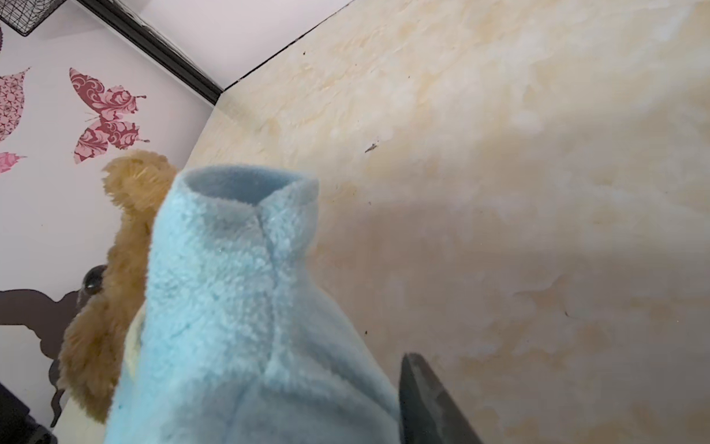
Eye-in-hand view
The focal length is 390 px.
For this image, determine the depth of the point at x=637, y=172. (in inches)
8.2
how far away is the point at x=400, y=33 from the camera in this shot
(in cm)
42.1
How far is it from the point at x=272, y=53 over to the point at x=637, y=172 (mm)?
683
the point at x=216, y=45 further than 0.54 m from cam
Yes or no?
Yes
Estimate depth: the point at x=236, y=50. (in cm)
75.7
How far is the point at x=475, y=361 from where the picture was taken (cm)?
22.6
